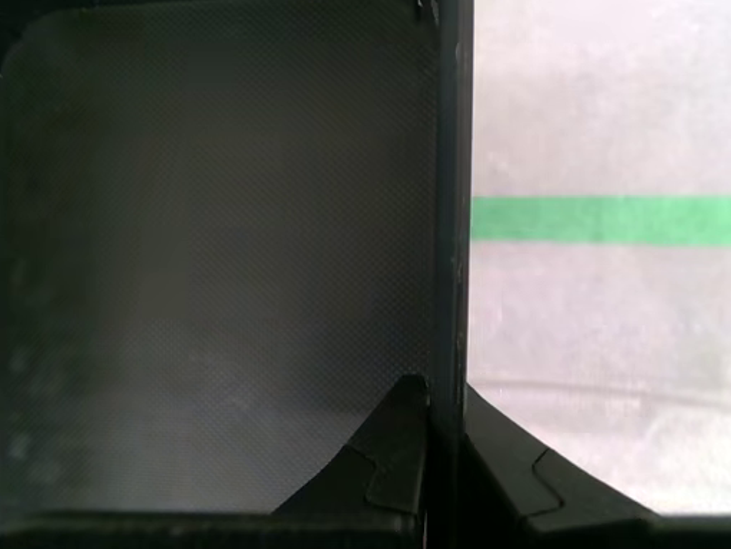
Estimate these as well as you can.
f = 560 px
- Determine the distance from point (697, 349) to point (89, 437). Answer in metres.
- About 0.216 meters
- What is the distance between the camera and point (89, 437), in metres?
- About 0.177 meters
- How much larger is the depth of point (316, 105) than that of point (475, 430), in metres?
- About 0.086 meters
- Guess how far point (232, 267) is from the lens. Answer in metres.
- About 0.168 meters
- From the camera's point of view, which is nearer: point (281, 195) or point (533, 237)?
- Point (281, 195)
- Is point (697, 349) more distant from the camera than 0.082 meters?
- Yes
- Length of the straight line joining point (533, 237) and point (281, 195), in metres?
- About 0.112 meters
